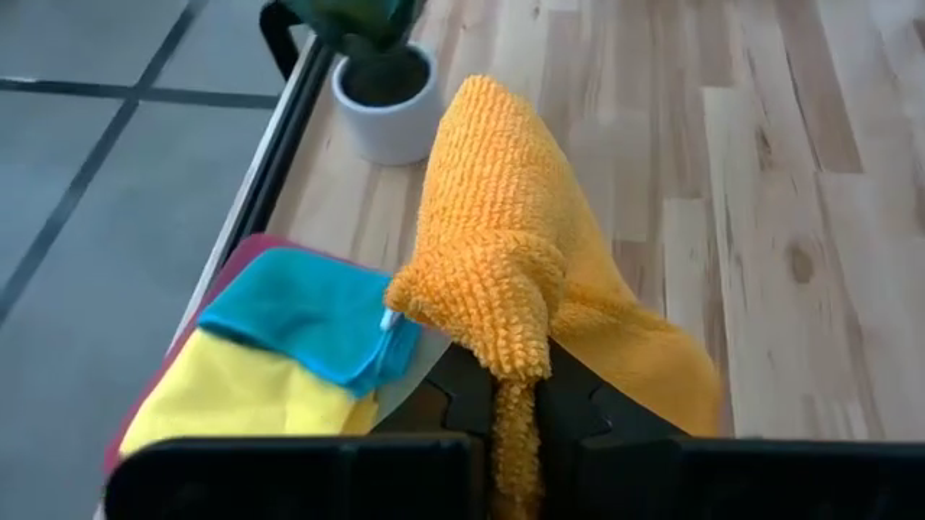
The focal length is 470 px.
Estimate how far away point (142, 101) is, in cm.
180.7
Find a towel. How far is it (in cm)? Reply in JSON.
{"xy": [509, 280], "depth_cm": 9.0}
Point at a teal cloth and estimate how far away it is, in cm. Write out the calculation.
Position in the image: (299, 308)
Endpoints: (238, 277), (410, 353)
Span in the image = sqrt((410 - 238)^2 + (353 - 277)^2) = 188 px
True span: about 13.9 cm
Depth = focal length * true span / span in the image = 470 * 13.9 / 188 = 34.8 cm
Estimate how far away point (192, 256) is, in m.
1.43
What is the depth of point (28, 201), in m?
1.60
